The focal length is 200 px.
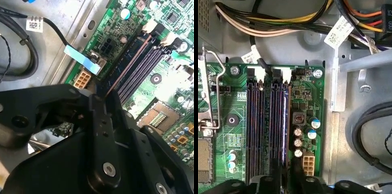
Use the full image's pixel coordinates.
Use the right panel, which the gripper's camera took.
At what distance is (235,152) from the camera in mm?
170

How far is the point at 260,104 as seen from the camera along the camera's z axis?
0.166 m

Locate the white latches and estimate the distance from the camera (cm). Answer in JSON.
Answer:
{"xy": [284, 73], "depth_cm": 15.7}

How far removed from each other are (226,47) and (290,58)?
5.9 centimetres

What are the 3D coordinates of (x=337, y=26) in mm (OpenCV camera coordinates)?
(30, -51, 150)

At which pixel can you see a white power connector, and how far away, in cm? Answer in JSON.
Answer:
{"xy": [308, 164], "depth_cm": 16.8}

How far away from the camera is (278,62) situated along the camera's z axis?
0.595ft

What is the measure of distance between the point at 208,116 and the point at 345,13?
0.129 metres

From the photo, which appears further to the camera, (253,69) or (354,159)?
(354,159)

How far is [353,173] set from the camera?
20.1 cm

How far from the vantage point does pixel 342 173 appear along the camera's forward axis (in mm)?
200

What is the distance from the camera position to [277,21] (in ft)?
0.559

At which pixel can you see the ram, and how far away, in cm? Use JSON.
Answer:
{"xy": [285, 127], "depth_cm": 15.7}

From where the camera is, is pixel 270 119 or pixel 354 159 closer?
pixel 270 119

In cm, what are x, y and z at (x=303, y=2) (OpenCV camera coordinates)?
(0.7, -8.5, 18.2)

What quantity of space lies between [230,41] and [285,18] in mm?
54

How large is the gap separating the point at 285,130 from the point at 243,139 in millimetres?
42

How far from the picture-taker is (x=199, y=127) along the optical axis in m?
0.159

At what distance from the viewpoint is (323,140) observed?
19.1cm

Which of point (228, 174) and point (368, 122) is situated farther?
point (368, 122)
